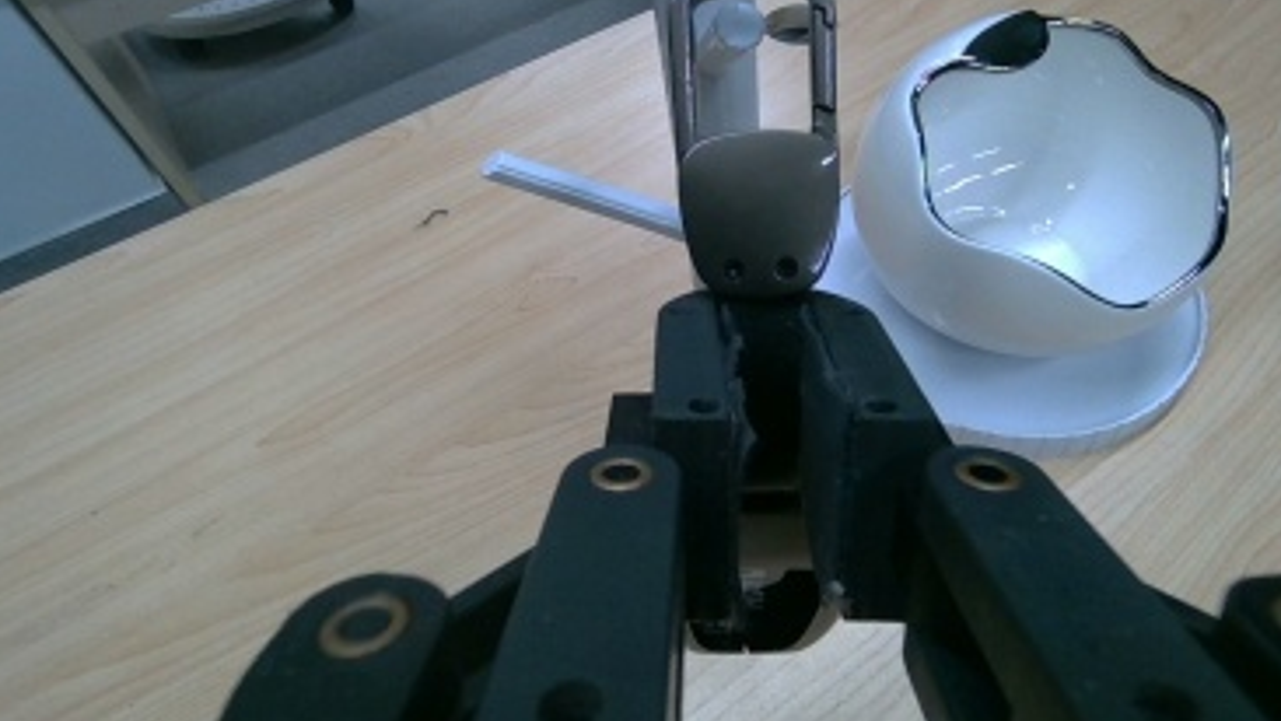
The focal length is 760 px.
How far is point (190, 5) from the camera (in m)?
1.208
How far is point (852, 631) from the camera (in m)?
0.260
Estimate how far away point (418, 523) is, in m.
0.298
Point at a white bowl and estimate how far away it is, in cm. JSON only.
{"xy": [1041, 183], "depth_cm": 33.5}
